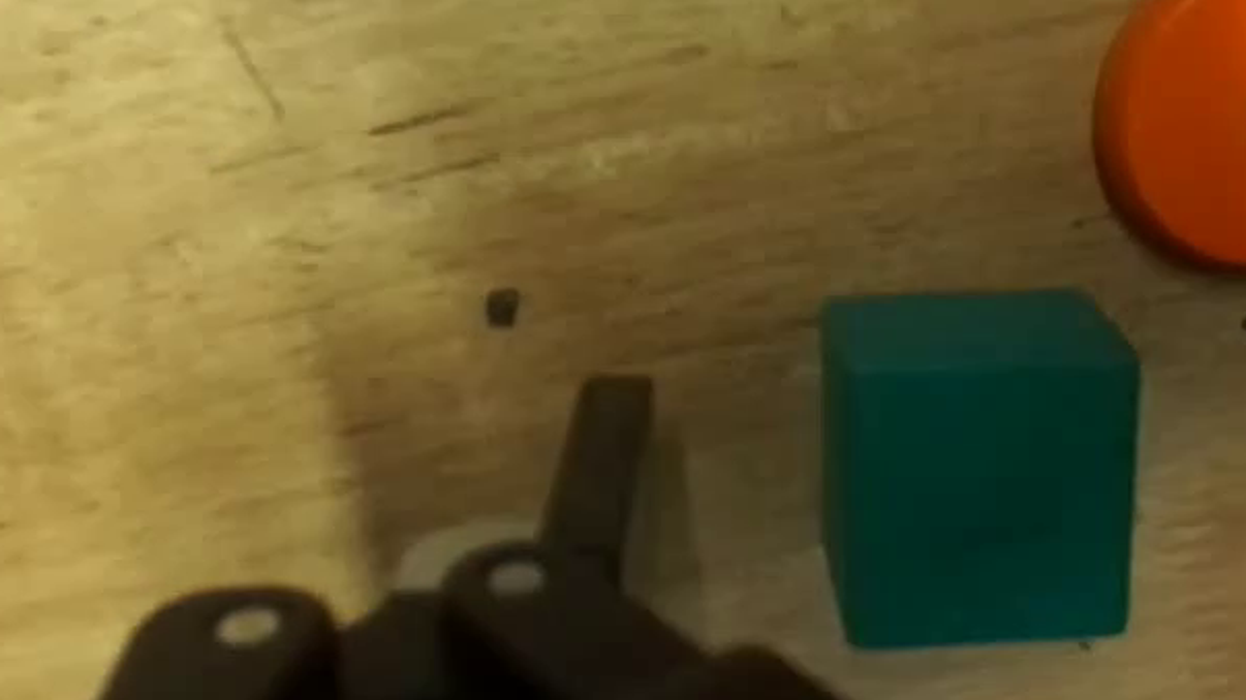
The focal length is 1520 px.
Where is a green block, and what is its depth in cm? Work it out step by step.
Pixel: (980, 387)
Endpoints: (980, 296), (980, 641)
Size in the image = 641 - 296 = 345 px
Actual size ≈ 3.8 cm
Distance = focal length · actual size / size in the image = 1520 · 3.8 / 345 = 16.7 cm
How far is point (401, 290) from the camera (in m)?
0.18
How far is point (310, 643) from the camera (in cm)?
10.7
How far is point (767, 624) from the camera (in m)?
0.19
